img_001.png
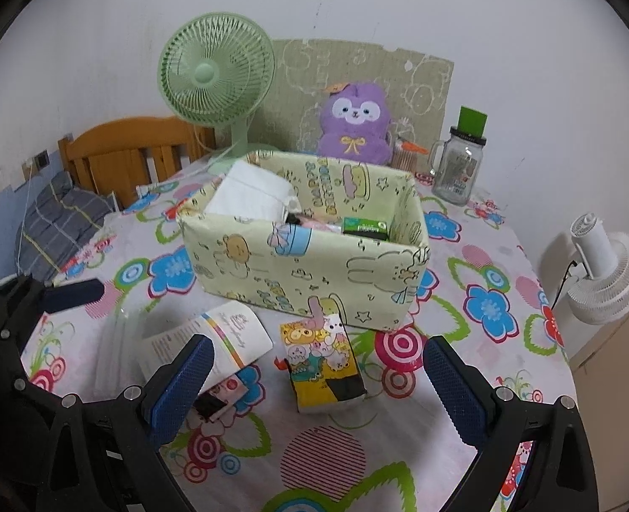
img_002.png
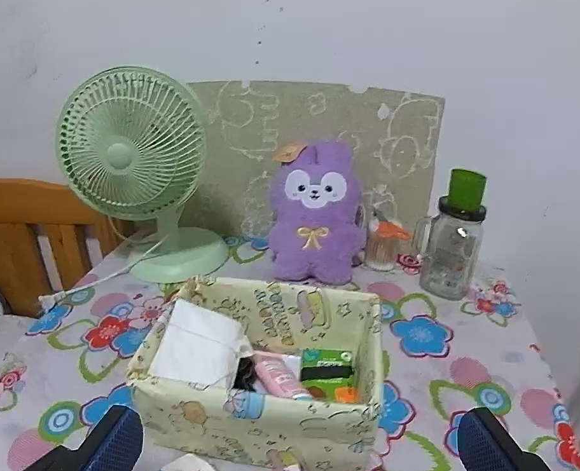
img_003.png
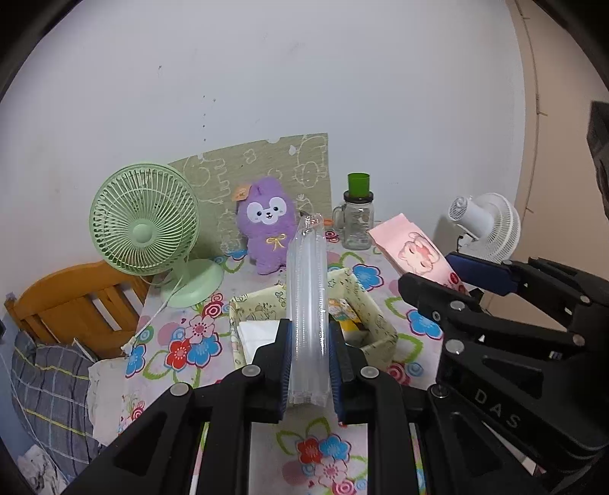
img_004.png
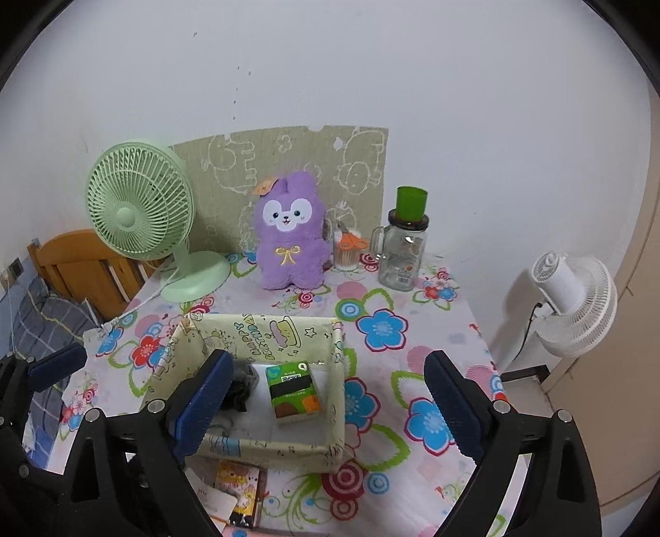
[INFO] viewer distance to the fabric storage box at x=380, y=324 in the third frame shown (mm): 291
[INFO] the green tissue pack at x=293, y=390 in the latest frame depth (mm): 277
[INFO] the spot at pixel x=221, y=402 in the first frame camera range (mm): 166
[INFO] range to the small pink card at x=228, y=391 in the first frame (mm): 173
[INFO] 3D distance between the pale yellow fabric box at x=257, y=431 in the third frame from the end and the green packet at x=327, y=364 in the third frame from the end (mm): 127
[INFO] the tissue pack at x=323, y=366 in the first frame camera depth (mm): 176
